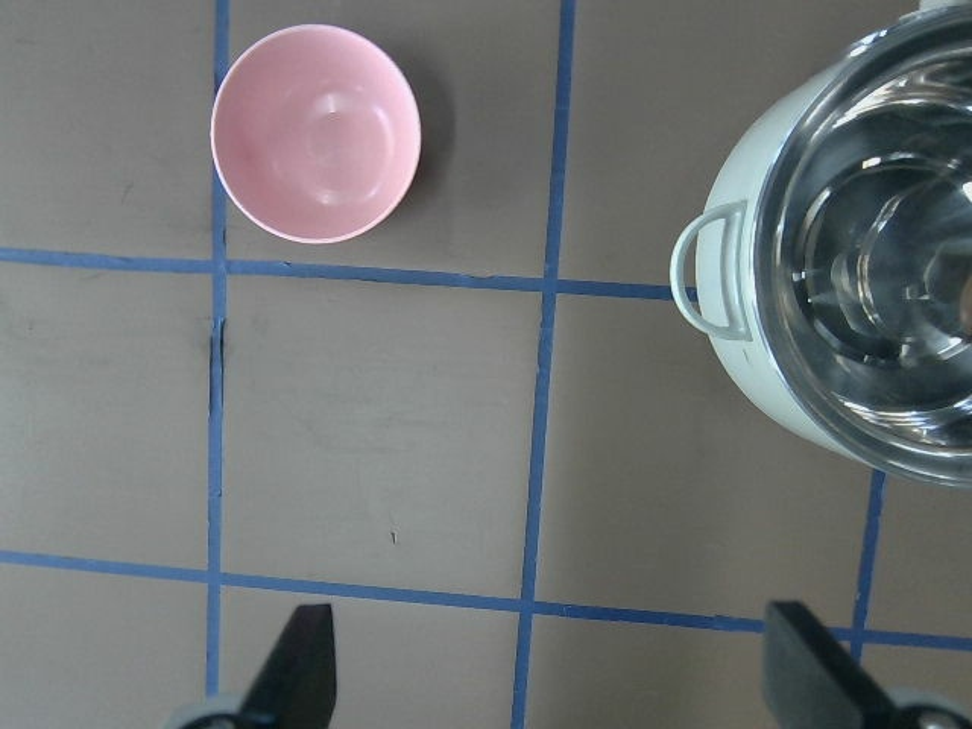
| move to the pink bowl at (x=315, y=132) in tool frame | left: 0.134 m; up: 0.184 m; forward: 0.347 m |
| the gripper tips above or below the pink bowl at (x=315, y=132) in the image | below |
